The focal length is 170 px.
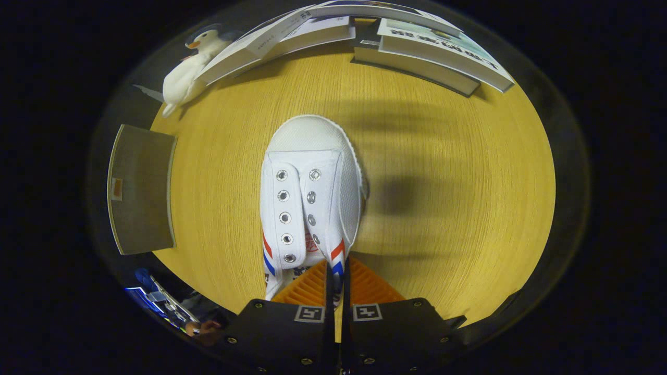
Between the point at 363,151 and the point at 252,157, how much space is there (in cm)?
13.0

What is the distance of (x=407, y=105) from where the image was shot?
14.8 centimetres

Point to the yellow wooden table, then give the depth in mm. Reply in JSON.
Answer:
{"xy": [442, 208], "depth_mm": 142}

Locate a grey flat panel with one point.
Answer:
[140, 190]

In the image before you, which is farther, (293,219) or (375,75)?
(375,75)

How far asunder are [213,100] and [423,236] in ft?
1.348

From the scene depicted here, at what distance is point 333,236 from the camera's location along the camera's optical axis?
4.68 inches

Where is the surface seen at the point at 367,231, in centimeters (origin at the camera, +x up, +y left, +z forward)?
(-4.0, -2.7, 15.6)

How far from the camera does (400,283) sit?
0.485 ft

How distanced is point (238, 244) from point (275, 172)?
0.457 ft

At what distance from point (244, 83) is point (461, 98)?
32.4cm

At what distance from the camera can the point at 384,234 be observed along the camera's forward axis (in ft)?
0.501

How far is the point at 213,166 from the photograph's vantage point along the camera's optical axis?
19.7cm

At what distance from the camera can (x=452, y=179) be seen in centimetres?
14.0

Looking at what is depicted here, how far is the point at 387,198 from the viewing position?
153mm

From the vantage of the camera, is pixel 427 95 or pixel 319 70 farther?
pixel 319 70

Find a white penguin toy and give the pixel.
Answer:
(190, 67)

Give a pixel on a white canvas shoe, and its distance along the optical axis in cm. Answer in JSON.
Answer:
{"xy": [310, 193], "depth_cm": 11.9}

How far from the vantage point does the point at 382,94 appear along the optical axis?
15.3 cm

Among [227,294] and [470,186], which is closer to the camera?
[470,186]

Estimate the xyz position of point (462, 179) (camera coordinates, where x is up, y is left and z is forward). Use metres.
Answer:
(0.016, -0.122, 0.138)
